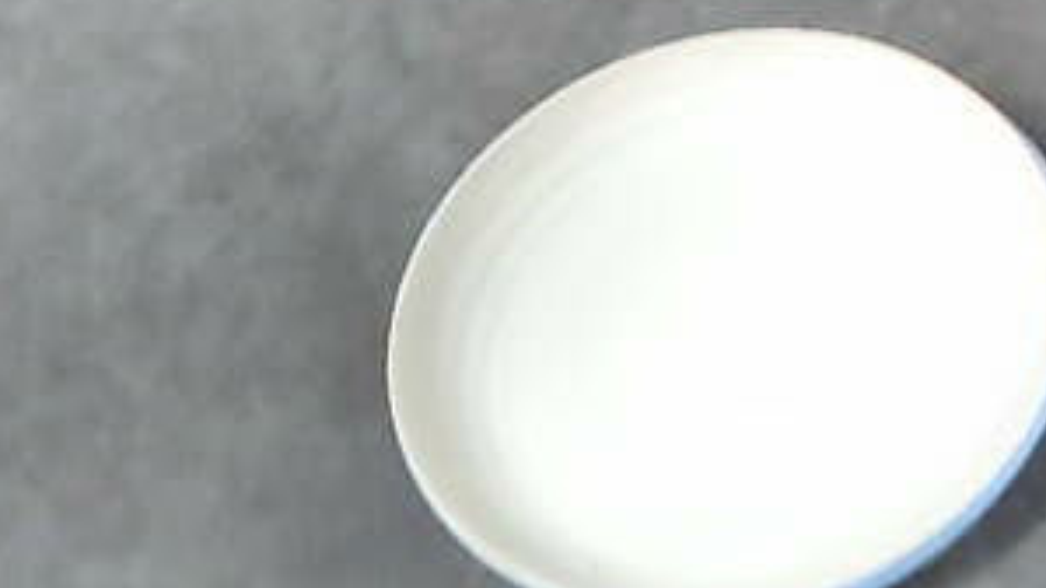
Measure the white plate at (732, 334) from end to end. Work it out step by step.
Physical span ≈ 19.7 cm
Endpoints: (497, 568), (972, 92)
Span in pixels = √((972 - 497)² + (568 - 92)²) = 672 px
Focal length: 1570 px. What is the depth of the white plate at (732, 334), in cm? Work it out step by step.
Distance = focal length · physical span / span in pixels = 1570 · 19.7 / 672 = 46.0 cm
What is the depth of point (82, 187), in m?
0.61
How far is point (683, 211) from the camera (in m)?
0.51
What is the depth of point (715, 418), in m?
0.47
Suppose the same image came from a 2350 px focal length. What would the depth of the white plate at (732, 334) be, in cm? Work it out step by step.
Distance = focal length · physical span / span in pixels = 2350 · 19.7 / 672 = 68.9 cm
